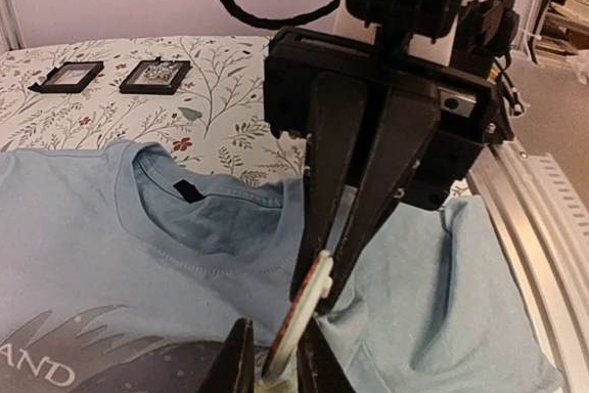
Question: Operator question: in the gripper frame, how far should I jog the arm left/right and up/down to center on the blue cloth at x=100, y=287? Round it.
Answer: Left 11 cm, down 7 cm

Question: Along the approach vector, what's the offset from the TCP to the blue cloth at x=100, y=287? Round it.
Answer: ~8 cm

